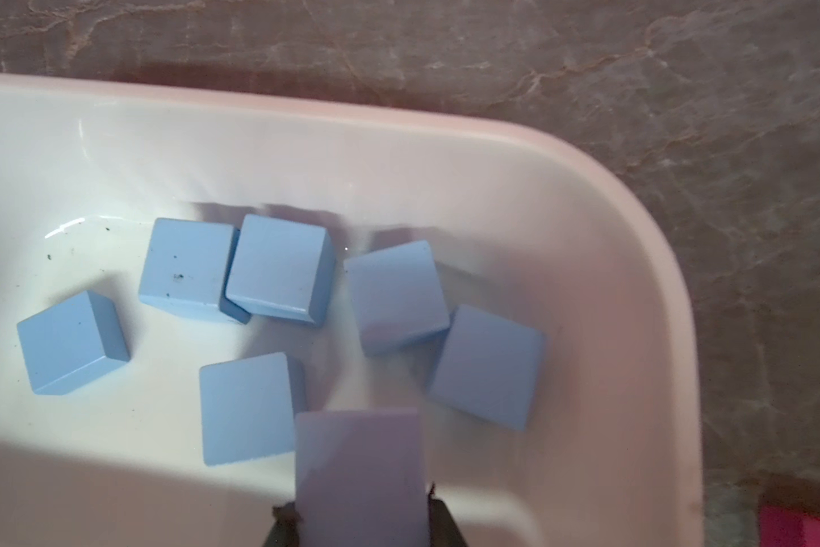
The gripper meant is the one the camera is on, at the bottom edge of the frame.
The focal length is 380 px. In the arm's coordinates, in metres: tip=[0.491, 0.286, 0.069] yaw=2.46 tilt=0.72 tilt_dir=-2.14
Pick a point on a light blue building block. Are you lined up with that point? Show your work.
Light blue building block: at (361, 478)
Going straight down, the gripper lands at: (357, 529)
Offset right in the image ≈ 0.002 m
Offset up in the image ≈ 0.013 m
Image right, in the arm's axes = (cos(yaw), sin(yaw)) = (cos(2.46), sin(2.46)) = (-0.777, 0.630)
Image up, in the arm's axes = (-sin(yaw), cos(yaw)) = (-0.630, -0.777)
Move = offset right × image right + offset up × image up = 0.002 × (-0.777, 0.630) + 0.013 × (-0.630, -0.777) = (-0.010, -0.009) m
New position = tip + move = (0.491, 0.286) + (-0.010, -0.009) = (0.481, 0.277) m
Distance to move = √((-0.010)² + (-0.009)²) = 0.013 m
Lined up (within 0.02 m)? 0.013 < 0.02, so yes
